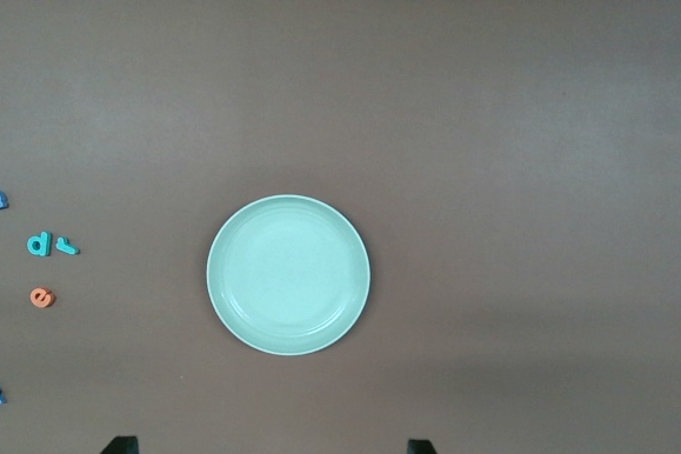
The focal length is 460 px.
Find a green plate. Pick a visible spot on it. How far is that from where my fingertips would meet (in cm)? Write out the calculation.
Where the fingertips would meet: pixel (277, 449), depth ≈ 16.4 cm
Green plate: pixel (287, 273), depth ≈ 57.3 cm
Ahead = object depth - fingertip depth = 57.3 - 16.4 = 40.9 cm
Right of the fingertips ≈ -1.4 cm
Down from the fingertips ≈ -7.3 cm
Distance = sqrt(ahead^2 + right^2 + down^2) = sqrt(40.9^2 + (-1.4)^2 + (-7.3)^2) = 41.6 cm
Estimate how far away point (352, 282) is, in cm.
56.5
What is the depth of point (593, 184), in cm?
54.4
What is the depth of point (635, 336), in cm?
57.8
